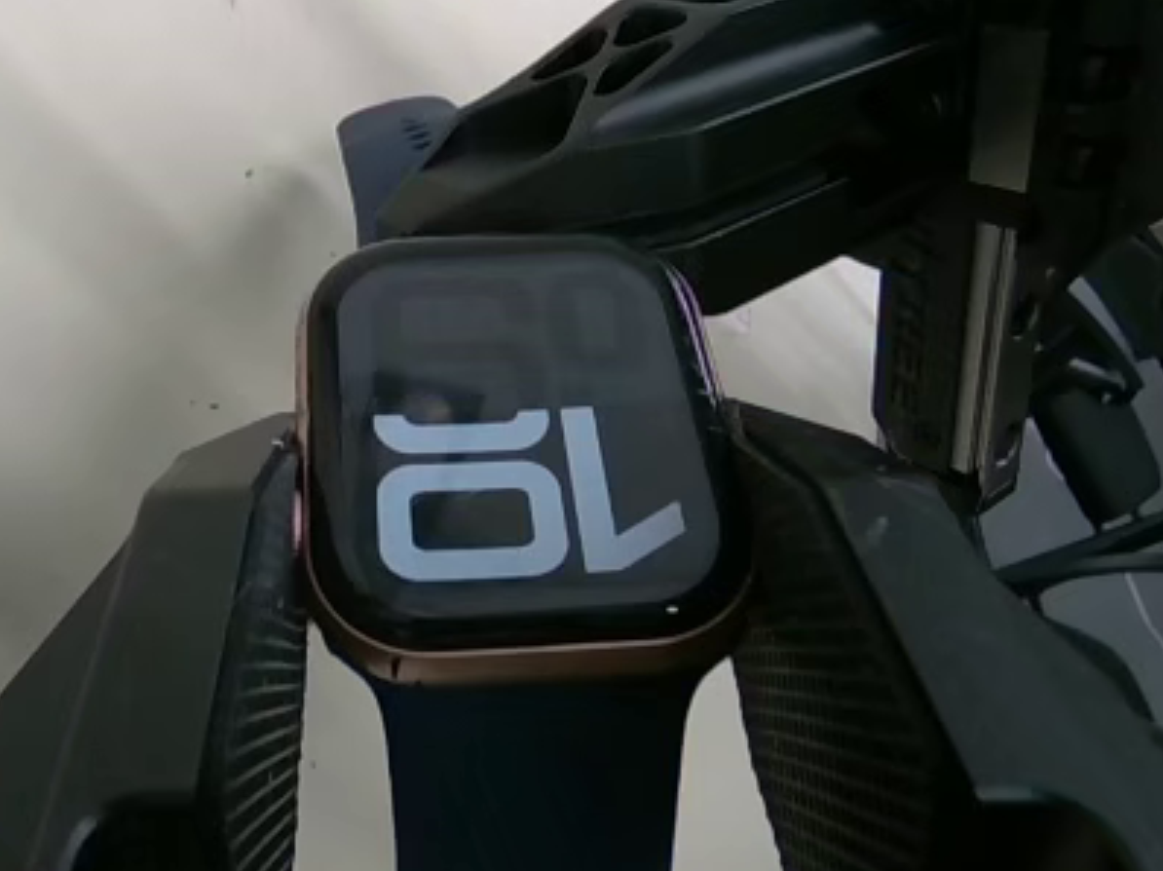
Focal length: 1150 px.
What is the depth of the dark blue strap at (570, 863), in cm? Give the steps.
Actual span: about 2.1 cm
Endpoints: (399, 867), (670, 862)
Span in pixels = sqrt((670 - 399)^2 + (867 - 862)^2) = 271 px
Depth = focal length * actual span / span in pixels = 1150 * 2.1 / 271 = 8.9 cm
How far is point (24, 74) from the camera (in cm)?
19.8
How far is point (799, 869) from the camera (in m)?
0.078
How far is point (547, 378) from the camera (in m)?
0.095
